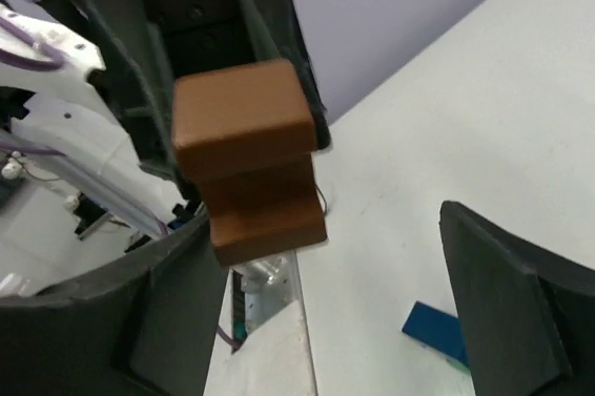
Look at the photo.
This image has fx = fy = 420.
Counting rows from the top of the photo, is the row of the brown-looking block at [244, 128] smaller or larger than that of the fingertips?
The row number is smaller for the brown-looking block at [244, 128].
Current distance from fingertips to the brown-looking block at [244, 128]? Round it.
6 centimeters away.
